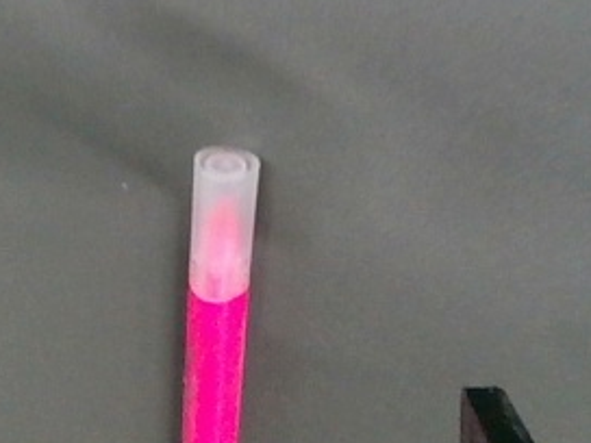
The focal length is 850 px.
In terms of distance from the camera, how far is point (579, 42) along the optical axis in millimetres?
182

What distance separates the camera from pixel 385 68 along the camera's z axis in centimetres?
18.9

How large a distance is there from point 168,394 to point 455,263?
0.09 meters

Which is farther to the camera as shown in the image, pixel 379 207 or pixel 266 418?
pixel 266 418

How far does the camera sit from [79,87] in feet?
0.65

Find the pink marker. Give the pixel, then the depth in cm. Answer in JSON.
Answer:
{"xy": [218, 381], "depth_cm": 22.9}

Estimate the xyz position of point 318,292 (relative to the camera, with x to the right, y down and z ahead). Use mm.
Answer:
(6, 18, 224)

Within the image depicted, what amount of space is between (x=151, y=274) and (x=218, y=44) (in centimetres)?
6.8

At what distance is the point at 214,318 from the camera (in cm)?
21.7

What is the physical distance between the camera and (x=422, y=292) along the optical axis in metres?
0.22

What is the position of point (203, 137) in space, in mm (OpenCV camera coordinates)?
(-22, -20, 203)

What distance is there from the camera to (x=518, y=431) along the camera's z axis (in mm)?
137

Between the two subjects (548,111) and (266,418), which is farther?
(266,418)

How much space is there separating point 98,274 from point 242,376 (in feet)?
0.16

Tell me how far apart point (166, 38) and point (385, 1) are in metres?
0.05

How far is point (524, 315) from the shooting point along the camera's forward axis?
22.2 centimetres

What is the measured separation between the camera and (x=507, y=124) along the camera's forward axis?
194mm

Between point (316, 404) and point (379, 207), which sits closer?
point (379, 207)
